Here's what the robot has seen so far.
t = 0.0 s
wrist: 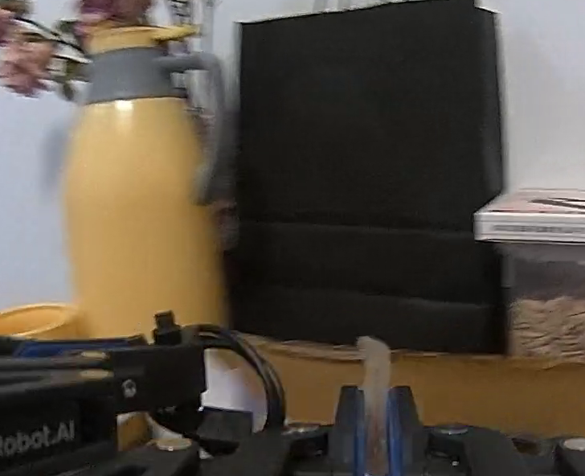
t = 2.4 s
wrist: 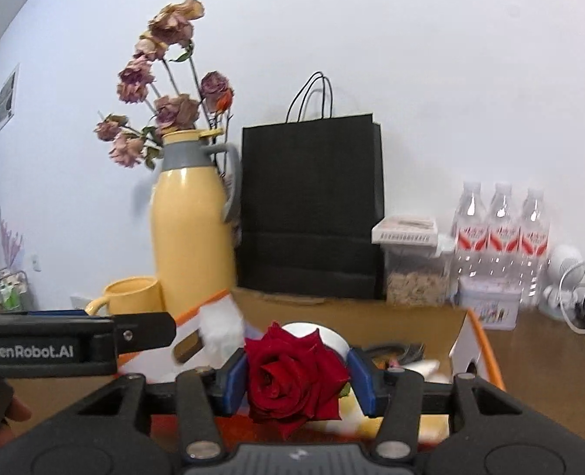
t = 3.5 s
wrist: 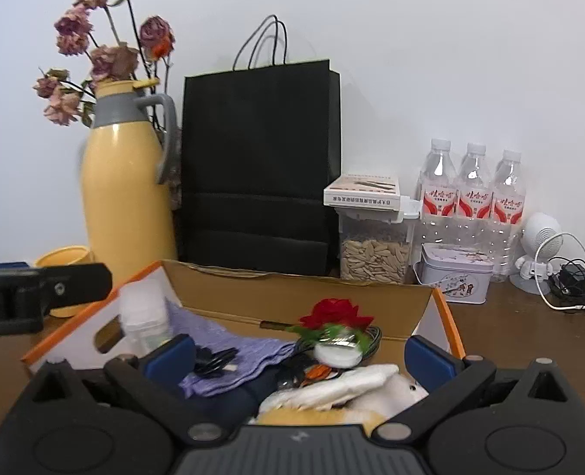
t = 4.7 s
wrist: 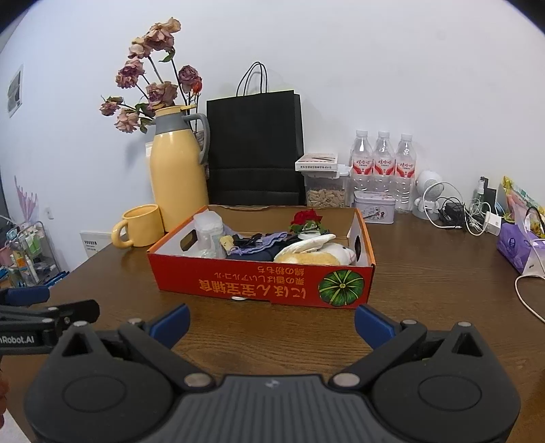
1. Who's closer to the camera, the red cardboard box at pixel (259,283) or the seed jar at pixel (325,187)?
red cardboard box
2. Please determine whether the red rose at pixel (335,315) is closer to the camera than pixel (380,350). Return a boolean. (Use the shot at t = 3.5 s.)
True
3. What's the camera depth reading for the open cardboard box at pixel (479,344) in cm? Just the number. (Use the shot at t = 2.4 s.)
26.2
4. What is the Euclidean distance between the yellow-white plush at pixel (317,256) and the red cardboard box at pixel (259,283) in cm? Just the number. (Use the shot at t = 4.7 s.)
8.8
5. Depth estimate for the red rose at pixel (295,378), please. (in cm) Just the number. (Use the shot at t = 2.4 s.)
11.1
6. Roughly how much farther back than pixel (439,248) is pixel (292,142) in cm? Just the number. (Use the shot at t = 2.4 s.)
11.3
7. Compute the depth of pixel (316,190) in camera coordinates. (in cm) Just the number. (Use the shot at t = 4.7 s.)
61.1
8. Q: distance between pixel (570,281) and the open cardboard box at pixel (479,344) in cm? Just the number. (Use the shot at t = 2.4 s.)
35.0
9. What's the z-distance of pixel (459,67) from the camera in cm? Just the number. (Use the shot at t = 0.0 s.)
46.1
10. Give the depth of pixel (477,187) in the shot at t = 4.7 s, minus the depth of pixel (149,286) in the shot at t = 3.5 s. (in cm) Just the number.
30.3
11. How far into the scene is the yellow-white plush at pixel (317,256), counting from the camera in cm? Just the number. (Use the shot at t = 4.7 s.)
34.7
